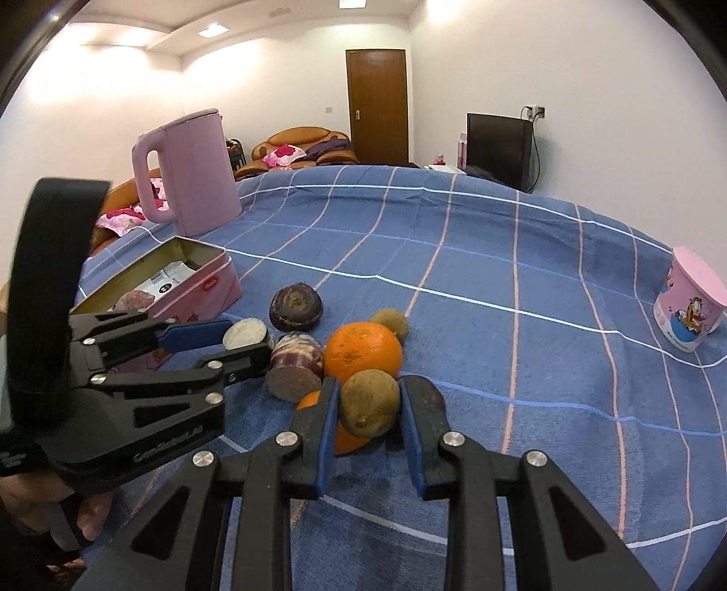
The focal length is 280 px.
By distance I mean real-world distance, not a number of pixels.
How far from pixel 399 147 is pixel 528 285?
4.358 m

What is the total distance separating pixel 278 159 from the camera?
9.429ft

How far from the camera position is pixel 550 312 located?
21.0 centimetres

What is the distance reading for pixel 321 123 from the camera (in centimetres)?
338.6

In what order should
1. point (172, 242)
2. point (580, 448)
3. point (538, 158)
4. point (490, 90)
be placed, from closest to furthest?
point (580, 448), point (172, 242), point (538, 158), point (490, 90)

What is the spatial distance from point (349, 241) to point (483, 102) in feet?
7.231

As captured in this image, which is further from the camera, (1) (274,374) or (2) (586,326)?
(2) (586,326)

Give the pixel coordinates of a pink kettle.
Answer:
(189, 173)

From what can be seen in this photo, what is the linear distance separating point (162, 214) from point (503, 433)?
52.3 cm

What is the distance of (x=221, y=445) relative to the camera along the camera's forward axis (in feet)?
0.446

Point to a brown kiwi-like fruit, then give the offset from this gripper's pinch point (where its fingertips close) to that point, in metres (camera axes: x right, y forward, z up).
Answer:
(370,400), offset (0.001, -0.023, 0.002)

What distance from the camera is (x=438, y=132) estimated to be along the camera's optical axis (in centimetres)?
267.3

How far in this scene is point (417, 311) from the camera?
223mm

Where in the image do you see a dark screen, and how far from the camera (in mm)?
[499, 144], 1335 mm

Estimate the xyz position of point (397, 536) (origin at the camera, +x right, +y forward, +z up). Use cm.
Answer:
(1.4, 9.9, -10.4)

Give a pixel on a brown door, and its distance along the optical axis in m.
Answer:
(376, 107), 3.326 m

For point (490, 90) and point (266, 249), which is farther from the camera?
point (490, 90)

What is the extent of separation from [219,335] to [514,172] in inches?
65.33

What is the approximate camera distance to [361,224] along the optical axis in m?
0.356

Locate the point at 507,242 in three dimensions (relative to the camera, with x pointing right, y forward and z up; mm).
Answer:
(168, 296, 84)

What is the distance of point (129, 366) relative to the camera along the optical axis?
15.6 cm
